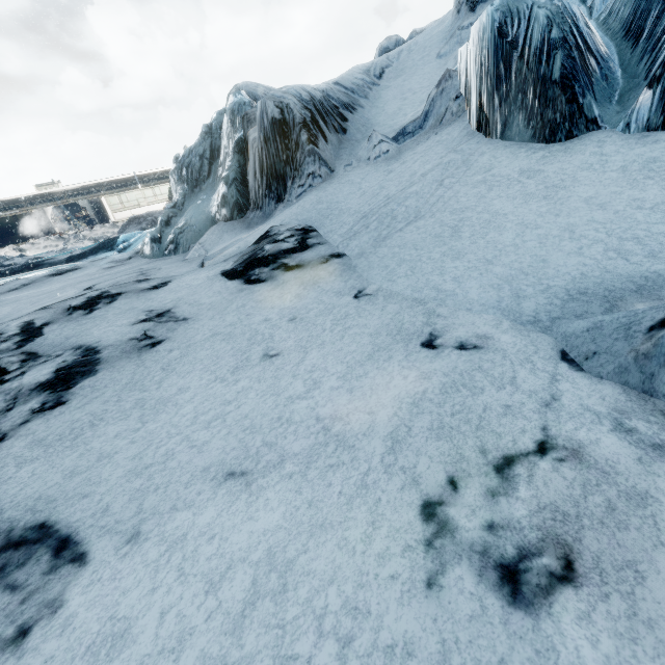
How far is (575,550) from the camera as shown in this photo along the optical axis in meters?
1.03

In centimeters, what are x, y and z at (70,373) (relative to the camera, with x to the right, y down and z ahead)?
(-228, 36, 288)

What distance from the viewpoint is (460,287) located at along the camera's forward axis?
281 cm

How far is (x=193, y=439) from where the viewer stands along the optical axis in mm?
2002

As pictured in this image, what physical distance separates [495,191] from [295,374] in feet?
10.3

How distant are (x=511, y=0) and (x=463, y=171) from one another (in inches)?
78.9

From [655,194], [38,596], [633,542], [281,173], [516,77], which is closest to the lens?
[633,542]

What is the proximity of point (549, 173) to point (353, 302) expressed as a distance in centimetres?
252

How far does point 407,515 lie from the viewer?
1280 millimetres

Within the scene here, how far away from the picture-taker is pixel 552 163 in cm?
361

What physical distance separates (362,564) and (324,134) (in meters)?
8.65

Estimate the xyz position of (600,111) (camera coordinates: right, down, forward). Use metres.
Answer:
(2.89, -2.38, 3.59)

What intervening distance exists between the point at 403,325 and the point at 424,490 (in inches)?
58.0

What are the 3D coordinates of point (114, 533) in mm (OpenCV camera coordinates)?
(-978, 903, 1494)

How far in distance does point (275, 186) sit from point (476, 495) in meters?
8.58

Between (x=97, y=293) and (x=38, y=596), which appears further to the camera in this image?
(x=97, y=293)

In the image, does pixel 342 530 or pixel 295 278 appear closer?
pixel 342 530

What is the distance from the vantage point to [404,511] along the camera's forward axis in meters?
1.30

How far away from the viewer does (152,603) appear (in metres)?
1.20

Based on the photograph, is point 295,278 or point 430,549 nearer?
point 430,549

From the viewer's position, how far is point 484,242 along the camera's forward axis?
3.16 m

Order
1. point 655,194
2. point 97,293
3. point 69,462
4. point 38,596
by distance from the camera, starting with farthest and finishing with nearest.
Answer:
point 97,293 → point 655,194 → point 69,462 → point 38,596

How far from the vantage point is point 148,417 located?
2309 mm
